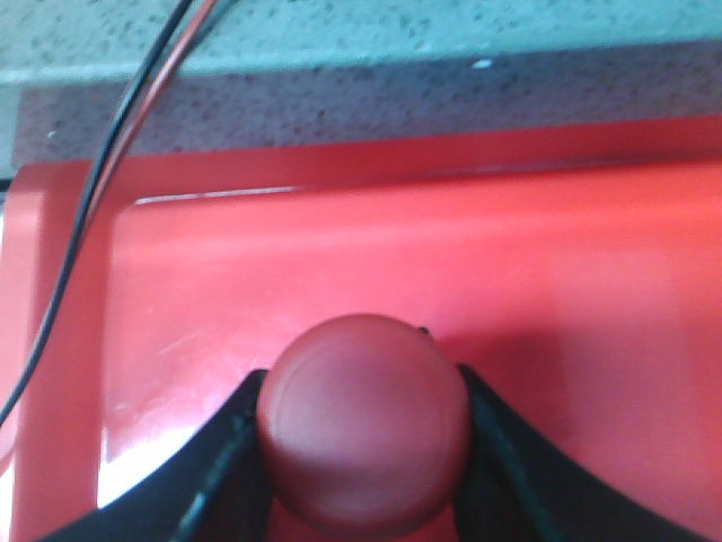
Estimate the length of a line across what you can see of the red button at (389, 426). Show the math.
Actual span ~ 3.5 cm
Opposite edges: (260, 426), (469, 426)
Span in pixels = 469 - 260 = 209 px
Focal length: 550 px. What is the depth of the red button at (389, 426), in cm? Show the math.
Depth = focal length * actual span / span in pixels = 550 * 3.5 / 209 = 9.2 cm
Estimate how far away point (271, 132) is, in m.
0.153
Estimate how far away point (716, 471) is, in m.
0.187
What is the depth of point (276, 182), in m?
0.210
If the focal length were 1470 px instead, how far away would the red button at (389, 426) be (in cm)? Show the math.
Depth = focal length * actual span / span in pixels = 1470 * 3.5 / 209 = 24.6 cm
